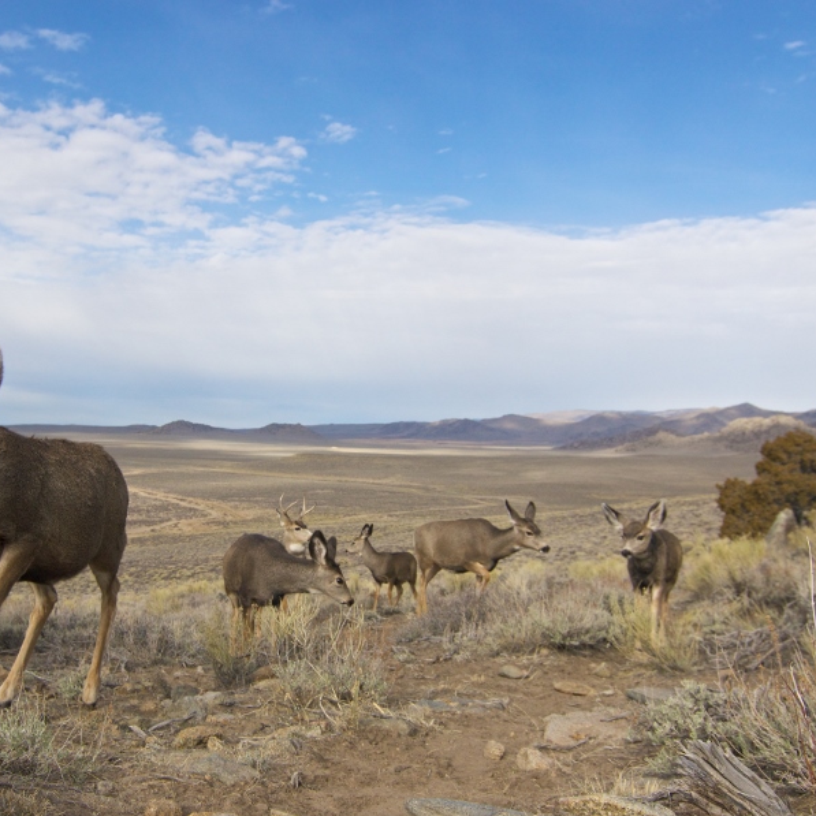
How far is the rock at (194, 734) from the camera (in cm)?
561.9
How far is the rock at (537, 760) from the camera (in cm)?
561.9
